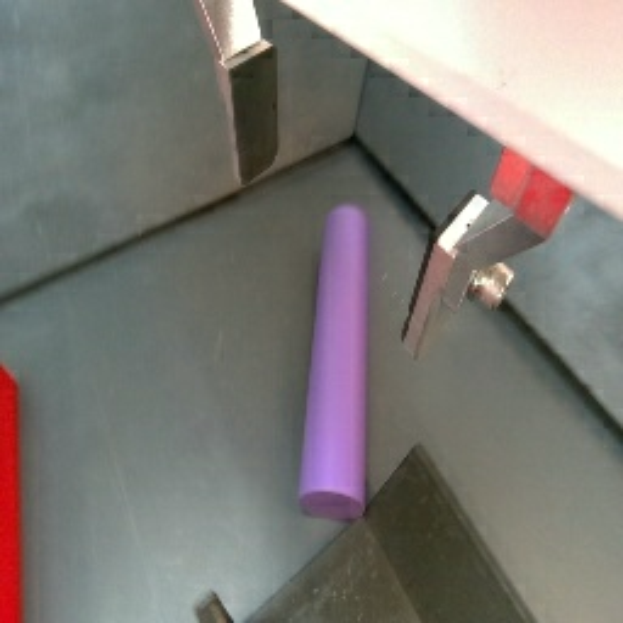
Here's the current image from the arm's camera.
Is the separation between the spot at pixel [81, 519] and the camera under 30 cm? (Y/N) Y
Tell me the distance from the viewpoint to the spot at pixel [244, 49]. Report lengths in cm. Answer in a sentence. From the lens, the spot at pixel [244, 49] is about 11.8 cm away.
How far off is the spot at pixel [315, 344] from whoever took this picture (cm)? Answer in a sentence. The spot at pixel [315, 344] lies at roughly 21.8 cm from the camera.
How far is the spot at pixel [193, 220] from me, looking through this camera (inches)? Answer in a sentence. The spot at pixel [193, 220] lies at roughly 11.7 in from the camera.
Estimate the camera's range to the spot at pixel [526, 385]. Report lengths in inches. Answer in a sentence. The spot at pixel [526, 385] is at a depth of 9.4 in.
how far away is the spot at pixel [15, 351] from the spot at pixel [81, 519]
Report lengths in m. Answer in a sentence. The straight-line distance between the spot at pixel [81, 519] and the spot at pixel [15, 351] is 0.101 m.
